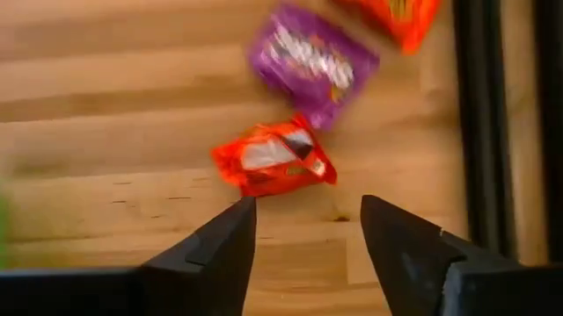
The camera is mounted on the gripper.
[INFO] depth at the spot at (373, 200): 0.101 m
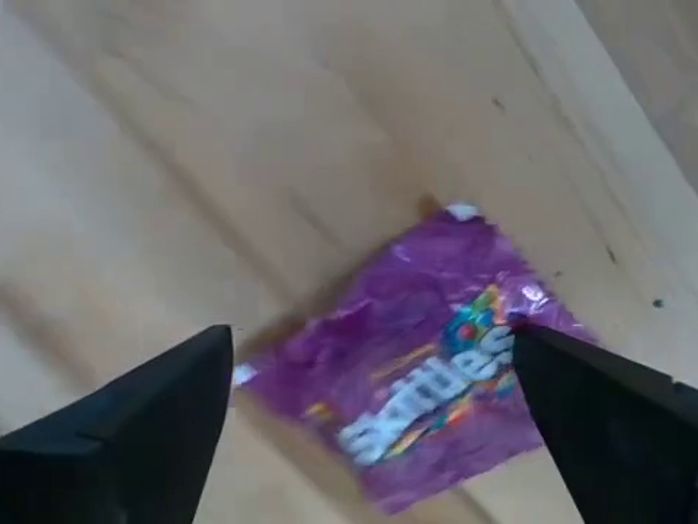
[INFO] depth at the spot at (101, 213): 0.135 m
